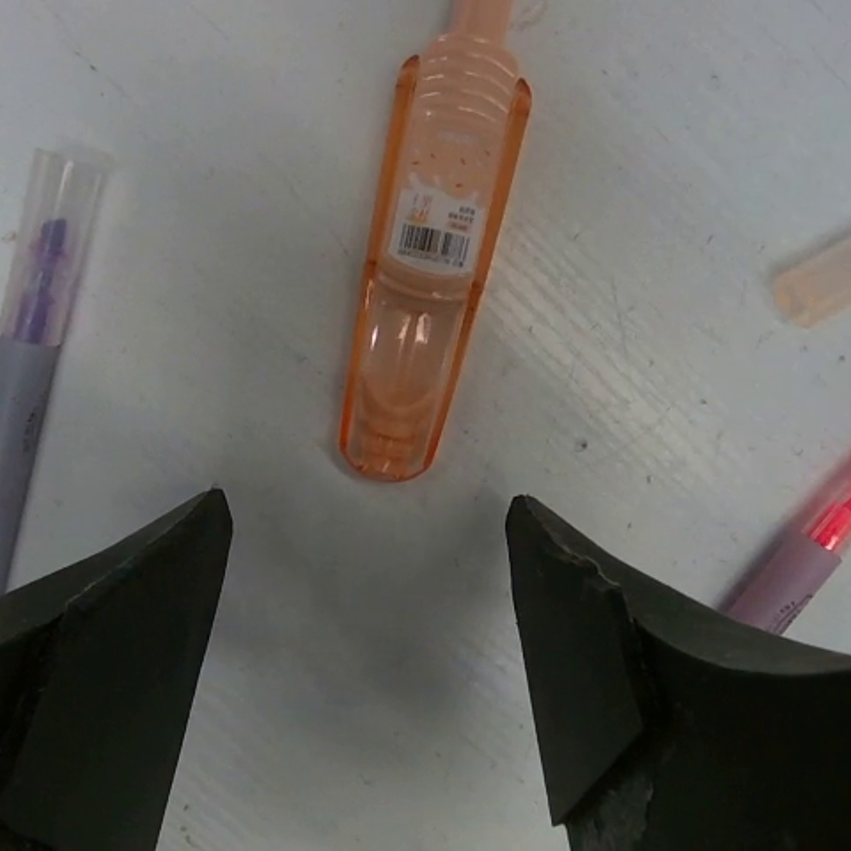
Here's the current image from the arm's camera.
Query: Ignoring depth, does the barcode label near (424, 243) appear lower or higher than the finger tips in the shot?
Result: Higher
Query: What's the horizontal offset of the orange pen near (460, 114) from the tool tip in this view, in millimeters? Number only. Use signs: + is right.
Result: 18
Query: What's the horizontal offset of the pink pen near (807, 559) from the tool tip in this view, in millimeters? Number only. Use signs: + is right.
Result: 95
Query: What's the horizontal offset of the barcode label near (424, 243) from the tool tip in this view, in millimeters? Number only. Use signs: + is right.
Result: 12
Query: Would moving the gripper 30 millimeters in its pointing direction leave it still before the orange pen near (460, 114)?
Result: Yep
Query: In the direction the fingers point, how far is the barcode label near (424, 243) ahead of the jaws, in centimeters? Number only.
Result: 3.4
